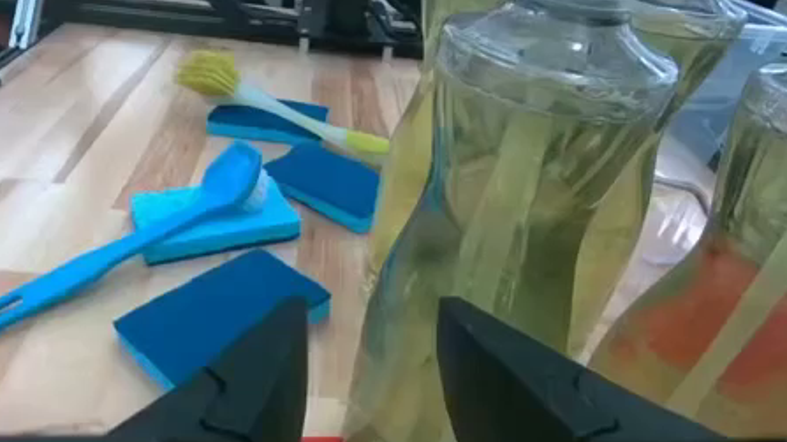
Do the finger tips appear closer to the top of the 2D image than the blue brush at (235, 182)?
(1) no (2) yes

(1) no

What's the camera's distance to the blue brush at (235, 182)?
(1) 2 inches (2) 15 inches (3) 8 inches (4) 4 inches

(2) 15 inches

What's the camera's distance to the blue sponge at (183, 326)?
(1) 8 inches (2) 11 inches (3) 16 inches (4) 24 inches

(2) 11 inches

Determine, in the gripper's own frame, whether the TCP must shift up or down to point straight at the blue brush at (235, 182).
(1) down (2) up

(1) down

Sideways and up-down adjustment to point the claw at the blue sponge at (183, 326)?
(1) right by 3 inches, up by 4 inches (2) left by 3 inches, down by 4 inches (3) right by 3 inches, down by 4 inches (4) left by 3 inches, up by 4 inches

(2) left by 3 inches, down by 4 inches

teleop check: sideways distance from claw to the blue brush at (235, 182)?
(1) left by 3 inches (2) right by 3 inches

(1) left by 3 inches

